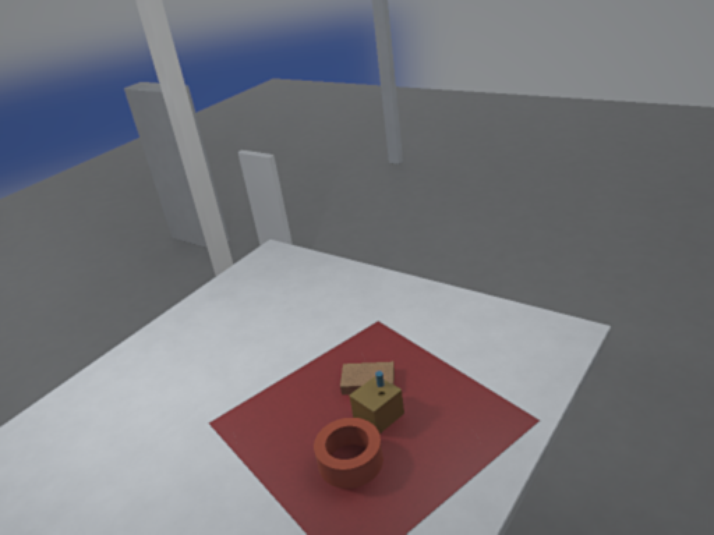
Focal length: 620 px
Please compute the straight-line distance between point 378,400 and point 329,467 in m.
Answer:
0.157 m.
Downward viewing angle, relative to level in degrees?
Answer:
31°.
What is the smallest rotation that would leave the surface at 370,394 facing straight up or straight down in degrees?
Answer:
0°.
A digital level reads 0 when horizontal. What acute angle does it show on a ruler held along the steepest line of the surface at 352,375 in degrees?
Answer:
0°.
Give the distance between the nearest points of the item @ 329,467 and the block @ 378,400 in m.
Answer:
0.015 m.
